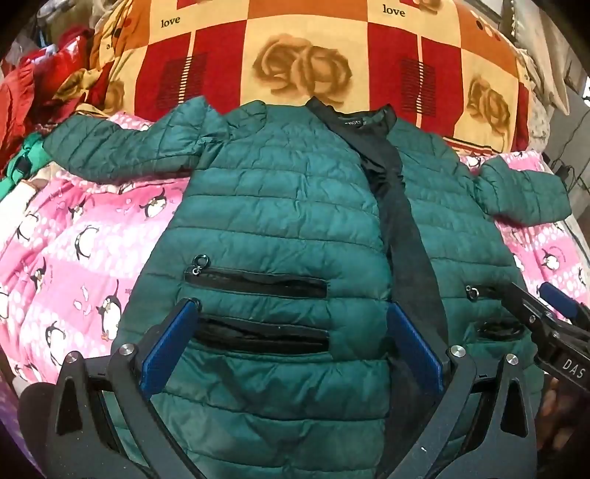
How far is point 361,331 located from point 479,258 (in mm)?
188

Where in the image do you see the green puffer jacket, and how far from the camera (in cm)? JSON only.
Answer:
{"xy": [280, 206], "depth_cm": 21.7}

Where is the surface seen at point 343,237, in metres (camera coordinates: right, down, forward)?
(0.045, -0.003, 0.199)

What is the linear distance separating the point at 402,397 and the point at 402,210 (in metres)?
0.19

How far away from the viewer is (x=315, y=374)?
0.13 meters

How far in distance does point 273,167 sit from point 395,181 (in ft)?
0.50

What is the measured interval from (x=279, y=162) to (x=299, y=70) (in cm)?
26.8

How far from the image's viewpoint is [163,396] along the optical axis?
0.11 m

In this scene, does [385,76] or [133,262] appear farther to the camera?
[385,76]

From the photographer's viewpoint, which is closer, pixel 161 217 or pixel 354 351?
pixel 354 351

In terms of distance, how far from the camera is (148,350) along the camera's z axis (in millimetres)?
67

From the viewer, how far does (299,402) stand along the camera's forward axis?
0.12 meters

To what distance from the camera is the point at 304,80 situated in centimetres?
37.1

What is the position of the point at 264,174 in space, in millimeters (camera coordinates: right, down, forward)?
(-31, -74, 243)

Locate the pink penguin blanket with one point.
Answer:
(74, 236)

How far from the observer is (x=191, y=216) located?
0.20 m

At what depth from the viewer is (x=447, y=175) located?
12.74 inches

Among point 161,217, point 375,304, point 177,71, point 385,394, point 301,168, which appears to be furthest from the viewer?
point 177,71

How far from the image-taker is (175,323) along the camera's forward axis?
0.09 meters
